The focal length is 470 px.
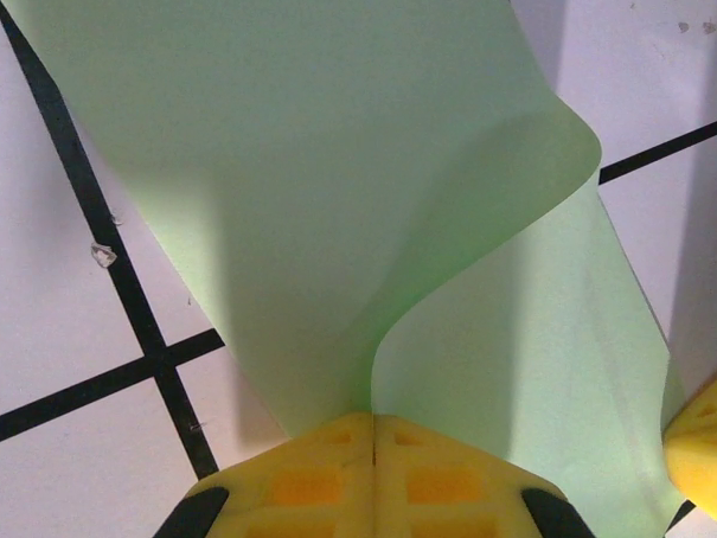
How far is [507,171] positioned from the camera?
11.1cm

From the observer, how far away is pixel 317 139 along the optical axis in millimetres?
94

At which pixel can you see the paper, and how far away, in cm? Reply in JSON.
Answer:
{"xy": [305, 183], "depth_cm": 9.3}

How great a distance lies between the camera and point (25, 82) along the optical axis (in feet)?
0.249

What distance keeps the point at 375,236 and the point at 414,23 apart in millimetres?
48

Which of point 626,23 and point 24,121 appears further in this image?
point 626,23

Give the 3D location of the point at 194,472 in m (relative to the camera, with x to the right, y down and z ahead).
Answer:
(-0.030, 0.037, 0.086)

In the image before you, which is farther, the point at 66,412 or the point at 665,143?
the point at 665,143

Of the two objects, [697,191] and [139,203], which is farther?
[697,191]

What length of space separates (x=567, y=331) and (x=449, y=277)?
37 mm

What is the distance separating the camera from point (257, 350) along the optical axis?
90 millimetres

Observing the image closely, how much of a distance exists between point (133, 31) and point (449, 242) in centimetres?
7.4

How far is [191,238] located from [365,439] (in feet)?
0.154

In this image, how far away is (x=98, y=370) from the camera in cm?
8.0

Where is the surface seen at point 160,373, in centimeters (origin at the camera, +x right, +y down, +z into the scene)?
(-3.5, 1.9, 8.4)

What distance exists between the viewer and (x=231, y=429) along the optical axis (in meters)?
0.088

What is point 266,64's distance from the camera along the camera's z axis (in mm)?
91

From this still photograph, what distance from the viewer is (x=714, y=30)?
0.141 m
